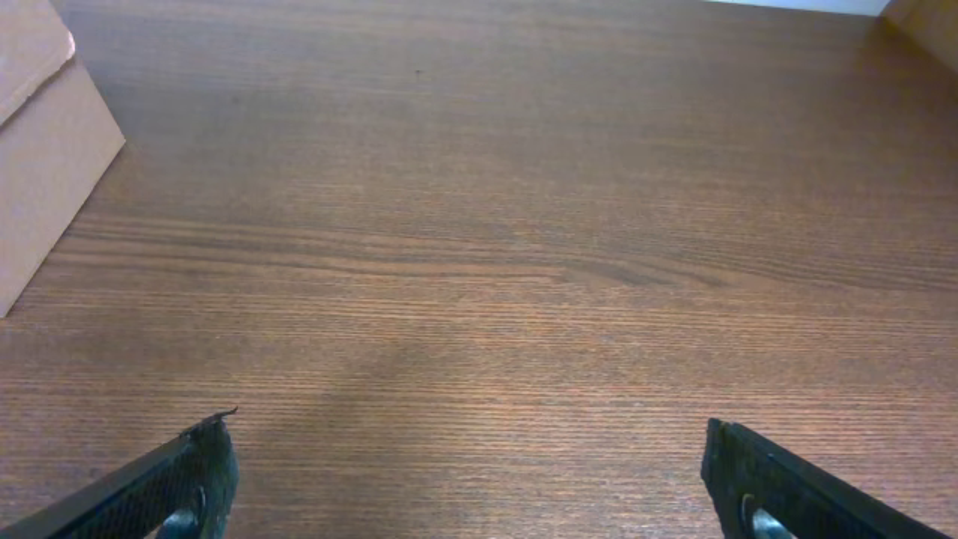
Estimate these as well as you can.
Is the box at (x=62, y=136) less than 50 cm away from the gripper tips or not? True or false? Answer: true
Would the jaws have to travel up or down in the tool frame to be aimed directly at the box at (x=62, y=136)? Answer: up
